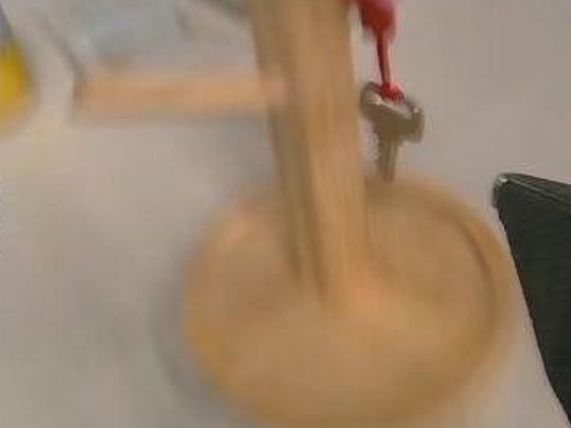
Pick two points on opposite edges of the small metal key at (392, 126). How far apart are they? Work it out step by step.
True size ≈ 1.7 cm
Edge pixels: (372, 133), (424, 117)
Size in pixels = √((424 − 372)² + (133 − 117)²) = 54 px
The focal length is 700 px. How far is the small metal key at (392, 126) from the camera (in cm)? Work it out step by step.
Distance from the camera = focal length × true size / size in pixels = 700 × 1.7 / 54 = 22.0 cm
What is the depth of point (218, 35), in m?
0.470
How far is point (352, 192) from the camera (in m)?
0.232
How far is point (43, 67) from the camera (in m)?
0.501
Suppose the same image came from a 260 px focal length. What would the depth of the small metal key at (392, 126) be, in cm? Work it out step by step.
Distance from the camera = focal length × true size / size in pixels = 260 × 1.7 / 54 = 8.2 cm
